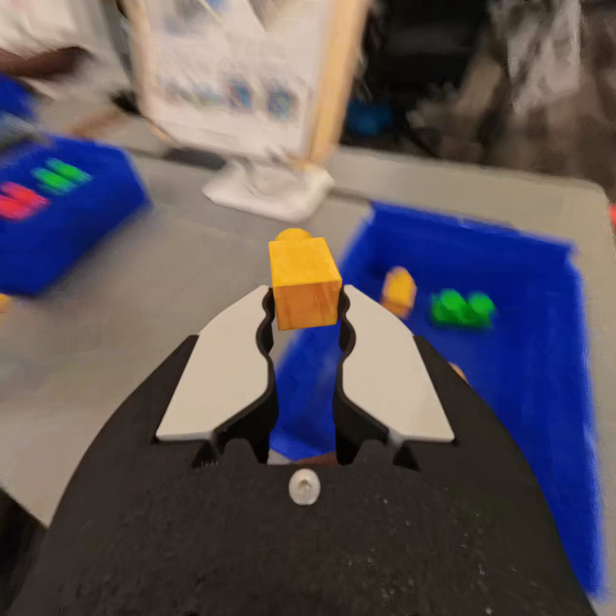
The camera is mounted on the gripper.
**Question:** So how far away from us is the surface at (346, 126) in this picture?
**Answer:** Depth: 2003 mm.

**Question:** please estimate depth for the surface at (29, 599)
**Answer:** 40 mm, roughly.

**Question:** Let me know the depth of the surface at (97, 158).
**Answer:** Estimated at 504 mm.

**Question:** The surface at (36, 156) and the surface at (608, 43): which of them is farther from the lens?
**Answer:** The surface at (608, 43) is further.

**Question:** Tell me which of the surface at (547, 174) and the surface at (241, 389) sits nearer to the lens.
**Answer:** The surface at (241, 389), by the look of it.

**Question:** How far apart, point to point, are the surface at (346, 126) and the surface at (29, 599)?
**Answer:** I'd say 2464 mm.

